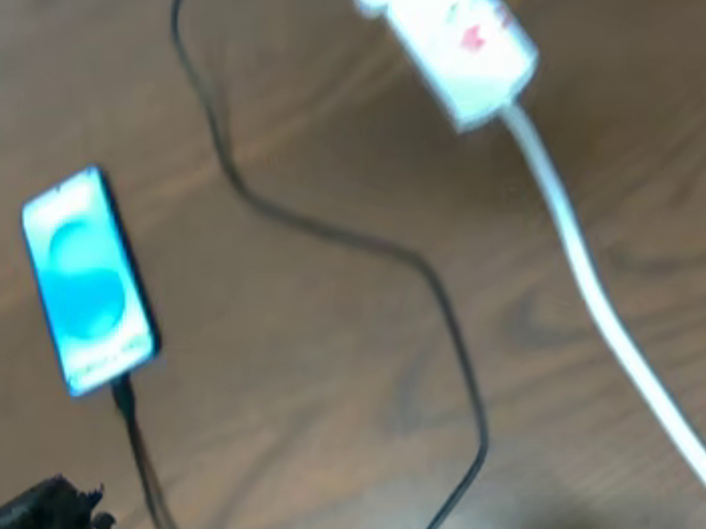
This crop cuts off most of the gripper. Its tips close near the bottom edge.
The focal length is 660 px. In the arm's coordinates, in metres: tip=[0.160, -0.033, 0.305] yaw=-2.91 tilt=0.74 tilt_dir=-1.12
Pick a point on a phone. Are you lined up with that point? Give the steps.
Phone: pixel (85, 274)
Spot straight below the gripper: (490, 478)
Offset right in the image ≈ -0.286 m
Offset up in the image ≈ 0.139 m
Image right, in the arm's axes = (cos(yaw), sin(yaw)) = (cos(-2.91), sin(-2.91)) = (-0.973, -0.230)
Image up, in the arm's axes = (-sin(yaw), cos(yaw)) = (0.230, -0.973)
Move = offset right * image right + offset up * image up = -0.286 * (-0.973, -0.230) + 0.139 * (0.230, -0.973) = (0.310, -0.069) m
New position = tip + move = (0.160, -0.033) + (0.310, -0.069) = (0.470, -0.102) m
Length of the move = sqrt(0.310^2 + (-0.069)^2) = 0.318 m
Lined up (within 0.02 m)? 0.318 >= 0.02, so no
